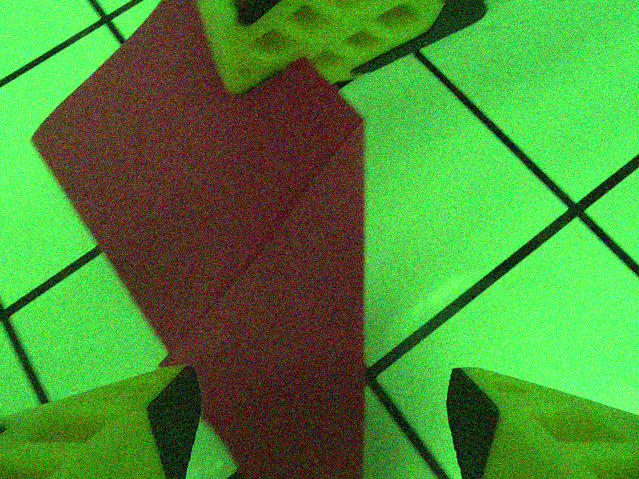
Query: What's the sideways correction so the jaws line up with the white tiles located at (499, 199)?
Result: Right: 6.8 cm
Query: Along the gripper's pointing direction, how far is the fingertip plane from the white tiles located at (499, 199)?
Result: 7.4 cm
